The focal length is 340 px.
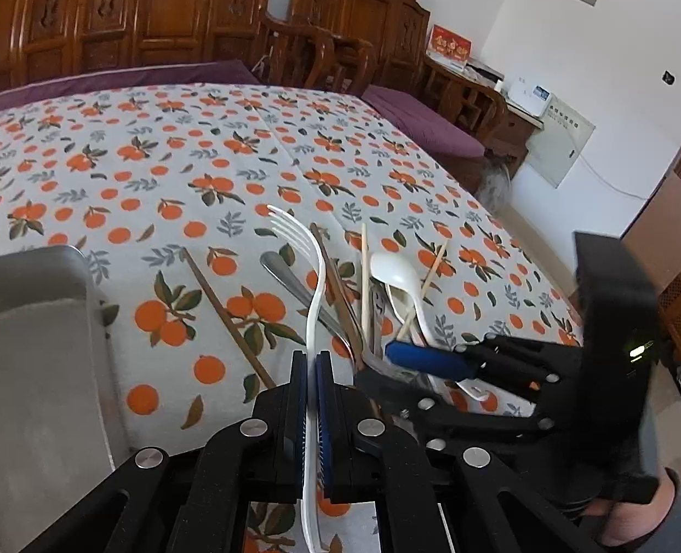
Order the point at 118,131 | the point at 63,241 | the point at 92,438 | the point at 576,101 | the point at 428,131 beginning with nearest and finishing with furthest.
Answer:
the point at 92,438 → the point at 63,241 → the point at 118,131 → the point at 428,131 → the point at 576,101

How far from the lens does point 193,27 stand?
0.869m

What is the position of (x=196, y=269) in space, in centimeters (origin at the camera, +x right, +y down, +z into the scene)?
(-11.5, -0.6, 25.4)

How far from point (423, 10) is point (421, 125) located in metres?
0.835

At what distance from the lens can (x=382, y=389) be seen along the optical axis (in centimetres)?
17.9

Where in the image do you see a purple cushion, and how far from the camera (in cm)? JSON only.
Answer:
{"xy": [422, 125], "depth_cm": 101.5}

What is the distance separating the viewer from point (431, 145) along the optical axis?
1.010m

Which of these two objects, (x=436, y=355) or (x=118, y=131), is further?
(x=118, y=131)

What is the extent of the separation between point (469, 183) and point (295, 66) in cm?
82.2

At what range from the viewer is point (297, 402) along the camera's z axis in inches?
3.61

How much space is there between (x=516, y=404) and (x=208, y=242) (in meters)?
0.317

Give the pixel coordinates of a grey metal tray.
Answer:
(17, 376)

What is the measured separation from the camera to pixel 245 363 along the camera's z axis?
0.216 meters

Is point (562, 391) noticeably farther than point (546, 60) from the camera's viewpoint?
No

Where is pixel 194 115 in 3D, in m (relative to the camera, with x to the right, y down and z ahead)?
(-0.217, -0.247, 0.435)

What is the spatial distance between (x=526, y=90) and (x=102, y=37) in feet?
6.435

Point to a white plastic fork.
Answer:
(313, 315)

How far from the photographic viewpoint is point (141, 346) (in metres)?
0.195

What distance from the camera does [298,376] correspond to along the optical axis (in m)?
0.107

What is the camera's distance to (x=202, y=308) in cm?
23.2
